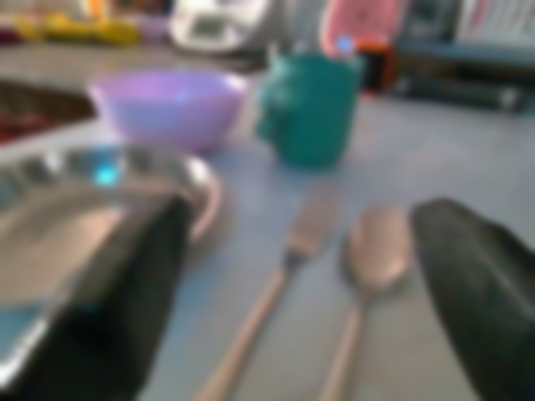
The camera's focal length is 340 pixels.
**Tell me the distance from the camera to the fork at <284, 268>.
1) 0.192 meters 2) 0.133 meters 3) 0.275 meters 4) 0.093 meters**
1) 0.192 meters

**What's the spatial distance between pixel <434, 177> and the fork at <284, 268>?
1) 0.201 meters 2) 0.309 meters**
1) 0.201 meters

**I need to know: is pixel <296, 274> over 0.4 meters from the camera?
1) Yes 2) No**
2) No

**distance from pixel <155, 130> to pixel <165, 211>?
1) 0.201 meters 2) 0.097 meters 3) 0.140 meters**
1) 0.201 meters

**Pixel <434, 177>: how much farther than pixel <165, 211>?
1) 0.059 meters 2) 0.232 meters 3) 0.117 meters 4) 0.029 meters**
2) 0.232 meters

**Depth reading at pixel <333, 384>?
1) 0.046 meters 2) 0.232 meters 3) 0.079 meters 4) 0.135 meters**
4) 0.135 meters

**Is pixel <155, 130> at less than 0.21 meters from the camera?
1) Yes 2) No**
2) No

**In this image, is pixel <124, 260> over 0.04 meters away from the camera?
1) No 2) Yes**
2) Yes

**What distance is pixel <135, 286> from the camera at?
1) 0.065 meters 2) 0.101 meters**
1) 0.065 meters

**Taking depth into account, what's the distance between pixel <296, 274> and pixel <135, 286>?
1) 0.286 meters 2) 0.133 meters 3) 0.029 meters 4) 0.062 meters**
2) 0.133 meters

